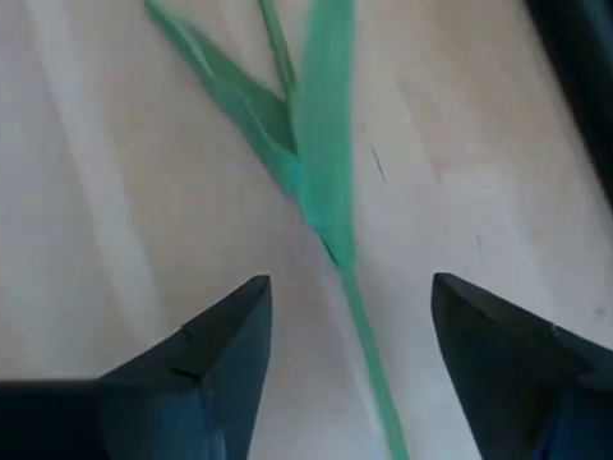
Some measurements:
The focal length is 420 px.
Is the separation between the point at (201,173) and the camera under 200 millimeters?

yes

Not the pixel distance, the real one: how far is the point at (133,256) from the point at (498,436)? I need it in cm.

about 11.0 centimeters

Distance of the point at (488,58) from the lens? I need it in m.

about 0.142 meters

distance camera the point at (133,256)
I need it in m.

about 0.131 meters

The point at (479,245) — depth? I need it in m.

about 0.137 meters

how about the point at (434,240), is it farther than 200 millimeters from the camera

no

